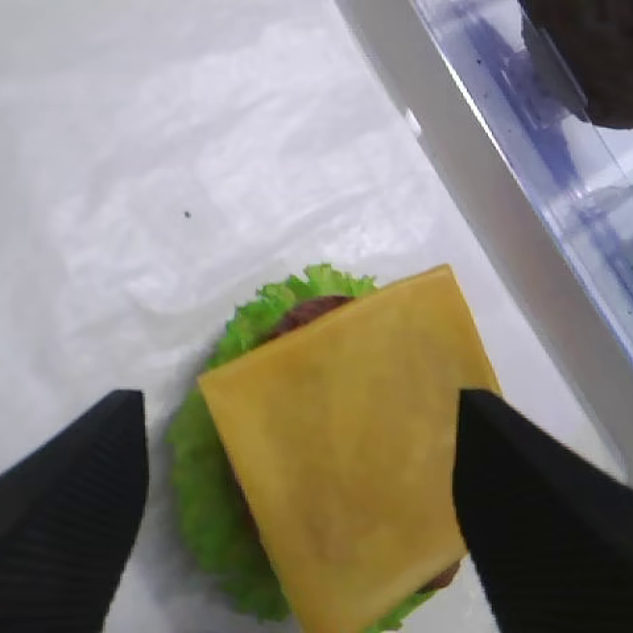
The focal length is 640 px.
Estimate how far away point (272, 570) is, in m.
0.20
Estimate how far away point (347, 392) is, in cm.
19.1
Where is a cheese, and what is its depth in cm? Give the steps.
Pixel: (335, 416)
Edge pixels: (318, 320), (432, 576)
Size in pixels = √((432 − 318)² + (576 − 320)²) = 280 px
Physical size ≈ 8.2 cm
Distance from the camera = focal length × physical size ÷ size in pixels = 640 × 8.2 ÷ 280 = 18.7 cm
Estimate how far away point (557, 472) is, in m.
0.09
